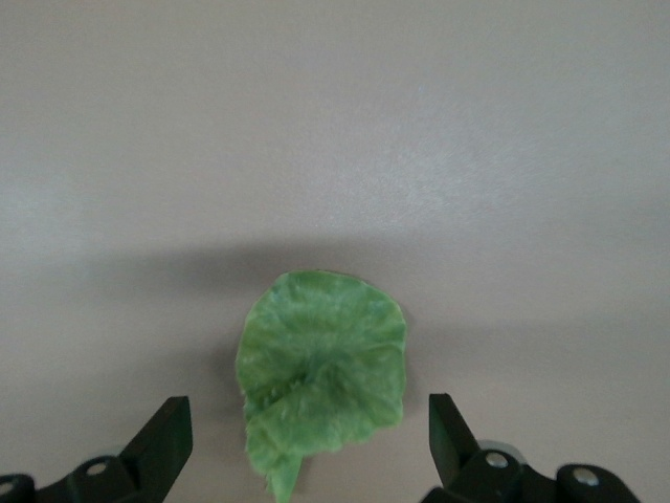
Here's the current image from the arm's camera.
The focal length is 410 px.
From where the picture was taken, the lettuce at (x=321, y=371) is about 0.256m away.
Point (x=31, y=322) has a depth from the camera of 0.261m.
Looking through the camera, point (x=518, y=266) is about 0.250m away.
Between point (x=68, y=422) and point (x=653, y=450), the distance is 0.382m.
